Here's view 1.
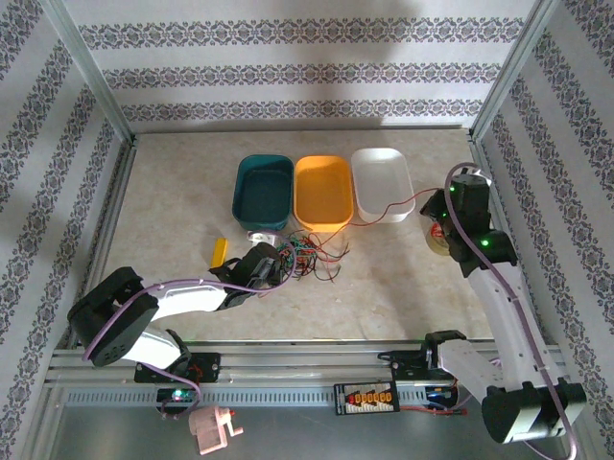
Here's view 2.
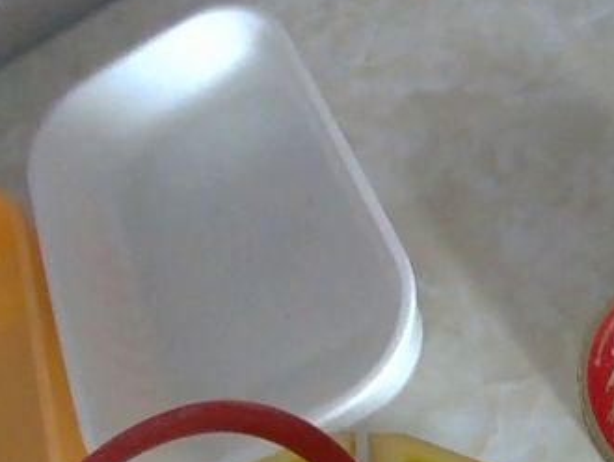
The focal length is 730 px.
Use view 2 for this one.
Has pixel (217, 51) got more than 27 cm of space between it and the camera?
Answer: Yes
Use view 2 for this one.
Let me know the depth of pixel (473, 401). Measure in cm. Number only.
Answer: 33.6
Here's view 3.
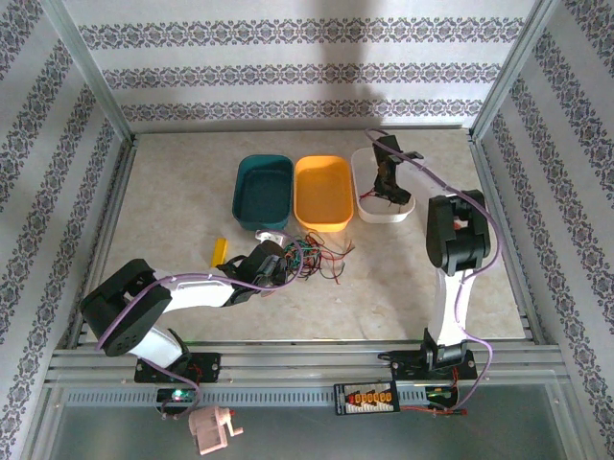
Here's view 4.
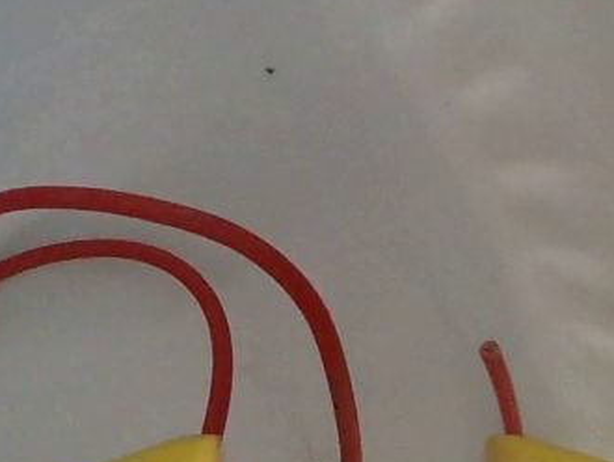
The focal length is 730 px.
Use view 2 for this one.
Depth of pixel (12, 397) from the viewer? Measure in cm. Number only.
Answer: 43.3
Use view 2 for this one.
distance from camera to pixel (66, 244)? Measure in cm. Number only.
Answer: 39.9
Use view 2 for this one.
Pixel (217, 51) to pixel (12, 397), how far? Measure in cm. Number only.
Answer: 23.2
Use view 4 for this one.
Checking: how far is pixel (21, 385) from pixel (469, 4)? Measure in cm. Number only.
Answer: 10.1
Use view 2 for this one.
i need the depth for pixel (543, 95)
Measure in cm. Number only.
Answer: 38.5
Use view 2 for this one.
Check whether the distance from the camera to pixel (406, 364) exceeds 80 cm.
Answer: No
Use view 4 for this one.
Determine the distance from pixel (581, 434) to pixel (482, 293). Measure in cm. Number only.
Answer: 3.1
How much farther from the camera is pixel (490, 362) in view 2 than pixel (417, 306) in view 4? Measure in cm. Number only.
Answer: 20.7
